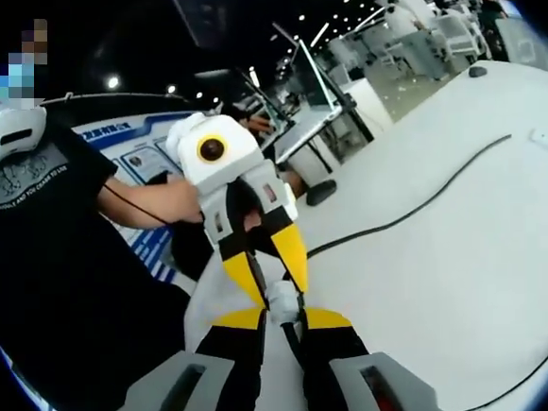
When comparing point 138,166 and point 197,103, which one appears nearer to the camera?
point 138,166

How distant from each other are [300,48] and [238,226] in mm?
561

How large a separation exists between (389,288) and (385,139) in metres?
0.464

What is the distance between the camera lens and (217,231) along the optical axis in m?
0.164

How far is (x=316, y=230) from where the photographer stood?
0.454 m

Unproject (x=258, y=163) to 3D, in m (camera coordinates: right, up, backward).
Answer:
(-0.015, 0.039, -0.185)

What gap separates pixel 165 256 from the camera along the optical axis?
896 millimetres

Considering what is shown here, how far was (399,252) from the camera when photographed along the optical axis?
10.07 inches

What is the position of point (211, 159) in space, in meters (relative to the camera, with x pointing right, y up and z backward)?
(-0.053, 0.039, -0.160)

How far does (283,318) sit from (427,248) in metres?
0.245

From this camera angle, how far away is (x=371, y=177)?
44.3 centimetres

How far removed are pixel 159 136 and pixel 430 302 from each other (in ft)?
10.074

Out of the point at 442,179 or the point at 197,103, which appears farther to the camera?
the point at 197,103

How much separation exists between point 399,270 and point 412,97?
316.7cm

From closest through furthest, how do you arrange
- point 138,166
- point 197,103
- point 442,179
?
point 442,179, point 138,166, point 197,103

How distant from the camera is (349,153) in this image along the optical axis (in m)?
2.243

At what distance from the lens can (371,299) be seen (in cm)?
23.5

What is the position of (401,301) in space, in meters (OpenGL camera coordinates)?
(0.165, -0.124, -0.199)

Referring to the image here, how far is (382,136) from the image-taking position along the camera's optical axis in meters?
0.541

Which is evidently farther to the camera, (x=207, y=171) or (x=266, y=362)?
(x=266, y=362)

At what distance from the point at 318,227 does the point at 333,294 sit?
0.622ft

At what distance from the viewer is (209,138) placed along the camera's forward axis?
0.502 ft

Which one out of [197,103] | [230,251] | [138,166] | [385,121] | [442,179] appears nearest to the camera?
[230,251]
